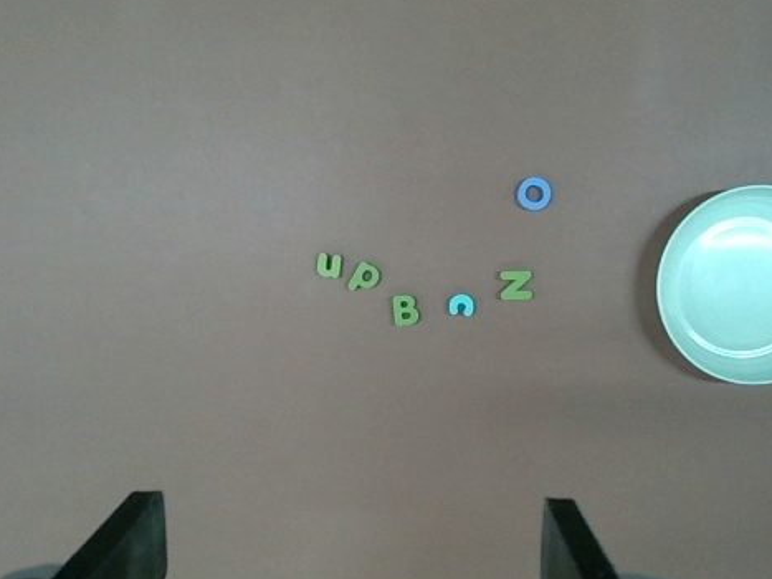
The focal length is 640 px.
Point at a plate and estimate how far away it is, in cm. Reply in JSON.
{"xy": [759, 278], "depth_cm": 64.6}
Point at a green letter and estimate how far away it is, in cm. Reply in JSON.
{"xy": [516, 280], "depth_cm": 65.9}
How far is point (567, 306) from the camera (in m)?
0.660
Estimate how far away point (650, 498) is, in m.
0.671
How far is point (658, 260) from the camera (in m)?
0.655
